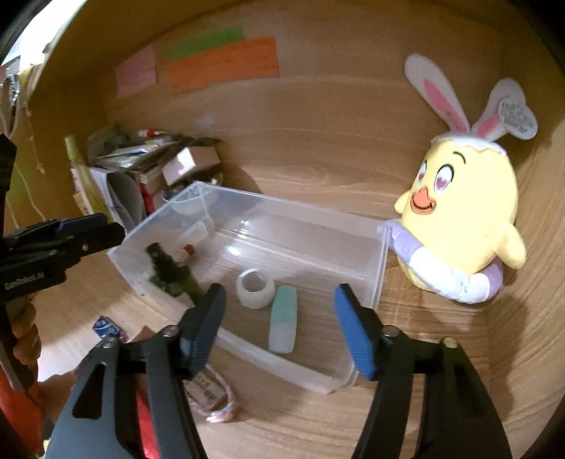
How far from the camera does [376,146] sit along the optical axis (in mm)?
258

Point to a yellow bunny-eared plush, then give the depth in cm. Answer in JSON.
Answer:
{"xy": [463, 219], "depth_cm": 13.5}

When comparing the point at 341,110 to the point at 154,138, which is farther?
the point at 154,138

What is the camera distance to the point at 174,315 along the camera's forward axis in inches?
8.17

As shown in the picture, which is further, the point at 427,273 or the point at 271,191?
the point at 271,191

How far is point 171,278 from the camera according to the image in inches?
6.74

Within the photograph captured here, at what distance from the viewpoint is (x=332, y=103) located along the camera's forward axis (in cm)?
24.2

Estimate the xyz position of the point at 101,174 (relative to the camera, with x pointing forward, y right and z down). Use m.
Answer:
(0.246, -0.275, -0.093)

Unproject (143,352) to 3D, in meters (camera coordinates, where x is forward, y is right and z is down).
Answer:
(0.062, -0.051, 0.044)

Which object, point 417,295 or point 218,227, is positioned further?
point 218,227

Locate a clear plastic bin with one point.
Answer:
(293, 212)

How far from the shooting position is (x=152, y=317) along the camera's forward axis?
21.0cm

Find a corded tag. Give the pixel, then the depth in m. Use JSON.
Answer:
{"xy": [212, 395], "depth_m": 0.140}

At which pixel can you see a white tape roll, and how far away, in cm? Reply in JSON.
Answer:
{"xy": [255, 288], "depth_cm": 22.2}

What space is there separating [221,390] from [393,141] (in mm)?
340

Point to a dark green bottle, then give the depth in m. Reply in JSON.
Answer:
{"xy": [173, 271], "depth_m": 0.172}

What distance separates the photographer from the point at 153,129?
0.35m

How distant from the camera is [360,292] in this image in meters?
0.22

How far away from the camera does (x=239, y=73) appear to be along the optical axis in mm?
248

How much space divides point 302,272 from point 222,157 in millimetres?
238

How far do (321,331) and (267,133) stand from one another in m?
0.27

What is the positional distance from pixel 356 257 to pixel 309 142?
17.2 centimetres

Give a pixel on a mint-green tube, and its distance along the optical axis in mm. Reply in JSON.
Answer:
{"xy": [282, 323], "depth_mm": 188}
